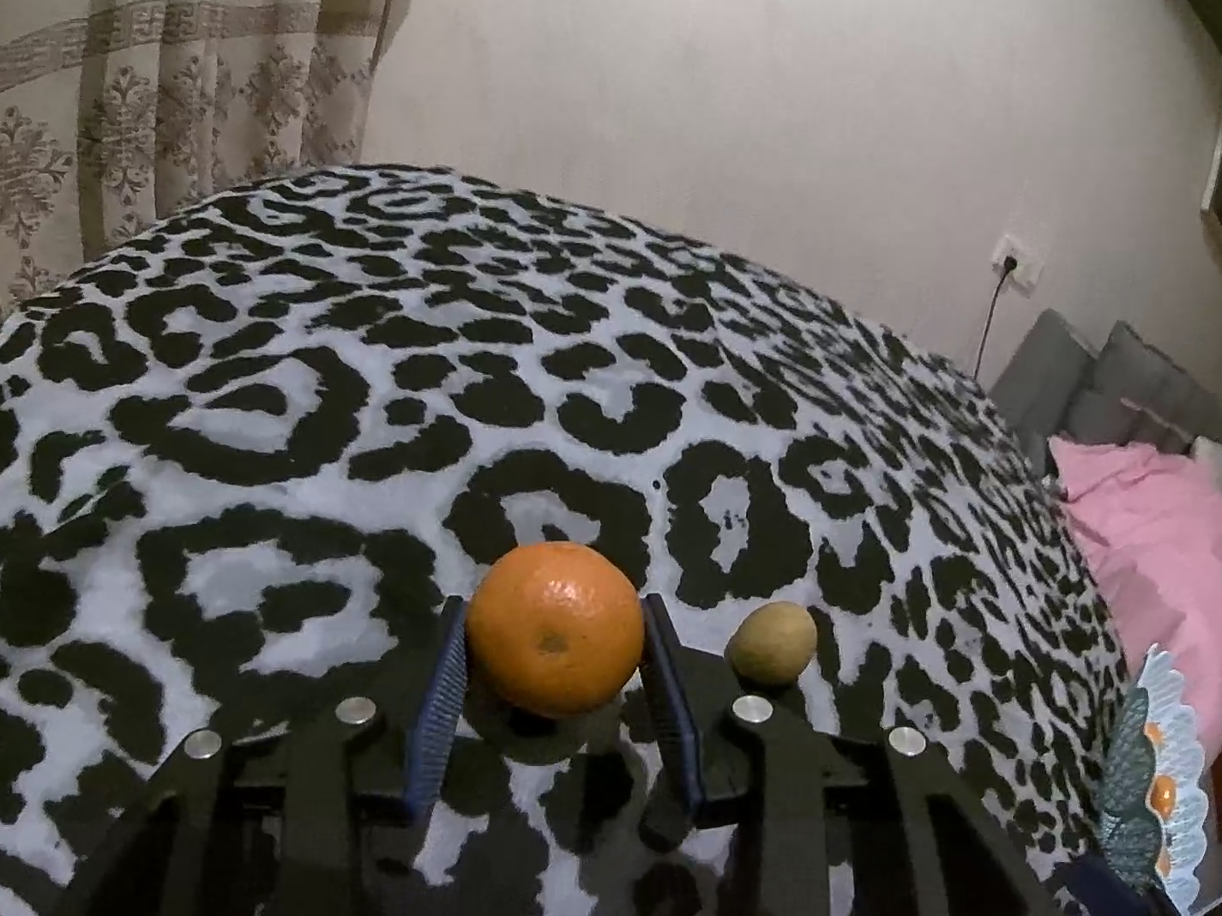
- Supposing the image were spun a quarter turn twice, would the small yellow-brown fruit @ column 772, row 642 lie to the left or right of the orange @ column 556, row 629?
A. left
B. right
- A.
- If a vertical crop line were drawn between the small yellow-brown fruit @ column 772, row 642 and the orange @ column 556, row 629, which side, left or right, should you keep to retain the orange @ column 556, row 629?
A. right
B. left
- B.
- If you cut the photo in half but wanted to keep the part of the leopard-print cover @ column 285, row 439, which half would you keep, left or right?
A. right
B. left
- B.
